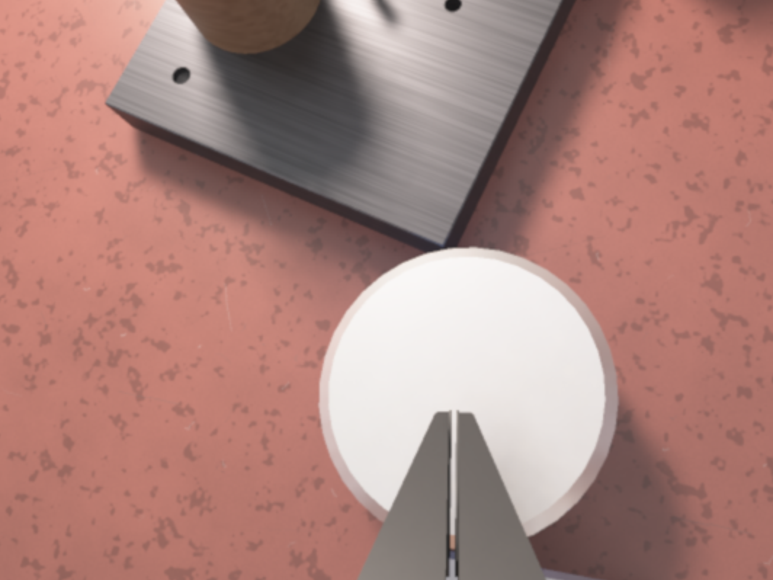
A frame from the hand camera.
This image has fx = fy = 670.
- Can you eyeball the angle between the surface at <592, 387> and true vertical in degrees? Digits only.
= 90
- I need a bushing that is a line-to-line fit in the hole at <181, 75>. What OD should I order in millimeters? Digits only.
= 7
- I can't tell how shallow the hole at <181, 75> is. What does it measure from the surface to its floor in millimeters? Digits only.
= 3
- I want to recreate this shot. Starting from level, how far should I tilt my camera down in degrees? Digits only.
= 72
